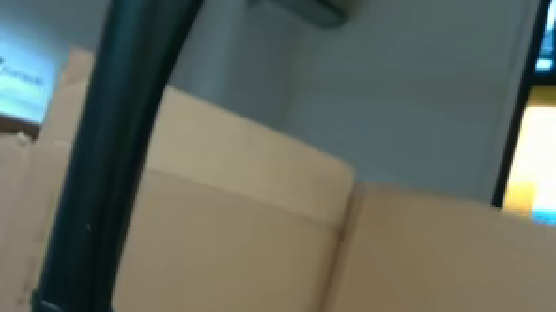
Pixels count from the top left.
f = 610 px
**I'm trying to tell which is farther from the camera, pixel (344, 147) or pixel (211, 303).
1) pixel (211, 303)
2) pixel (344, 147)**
2

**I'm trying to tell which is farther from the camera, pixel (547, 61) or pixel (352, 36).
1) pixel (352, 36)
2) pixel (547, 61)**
1

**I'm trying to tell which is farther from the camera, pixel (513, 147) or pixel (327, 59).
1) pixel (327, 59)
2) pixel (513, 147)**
1

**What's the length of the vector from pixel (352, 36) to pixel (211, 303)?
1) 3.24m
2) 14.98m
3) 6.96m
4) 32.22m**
1

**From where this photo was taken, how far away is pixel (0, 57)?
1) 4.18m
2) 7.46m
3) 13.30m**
1

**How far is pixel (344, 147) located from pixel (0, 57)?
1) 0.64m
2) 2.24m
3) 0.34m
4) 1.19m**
2

